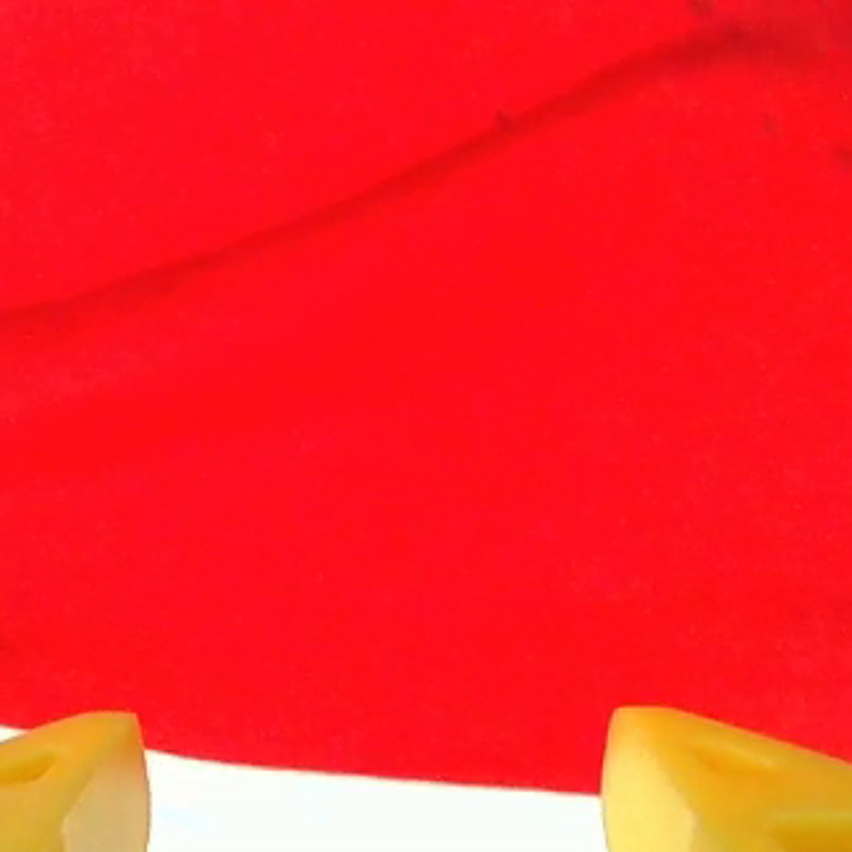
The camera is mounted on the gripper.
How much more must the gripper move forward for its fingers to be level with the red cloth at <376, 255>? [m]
0.13
